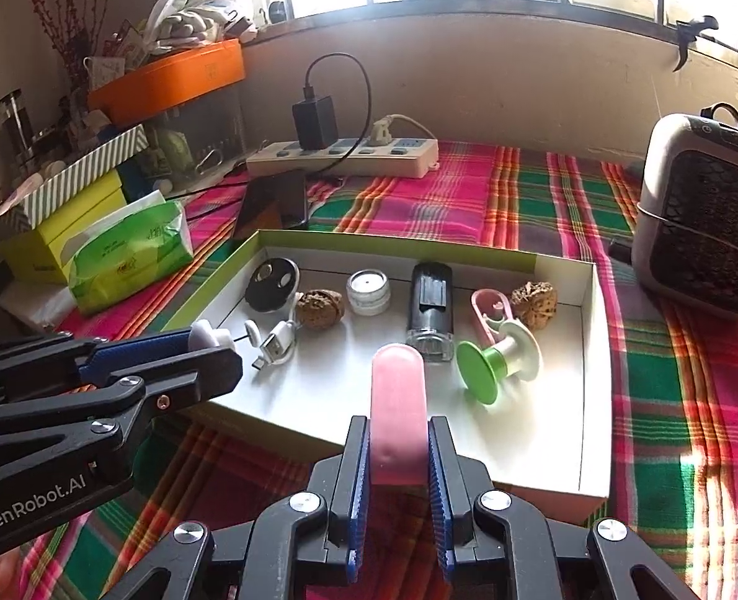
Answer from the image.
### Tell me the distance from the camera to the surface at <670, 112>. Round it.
Approx. 36 centimetres

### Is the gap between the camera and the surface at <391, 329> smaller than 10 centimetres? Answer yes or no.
No

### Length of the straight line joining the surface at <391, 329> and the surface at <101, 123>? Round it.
Approx. 61 centimetres

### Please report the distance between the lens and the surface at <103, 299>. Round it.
Approx. 30 centimetres

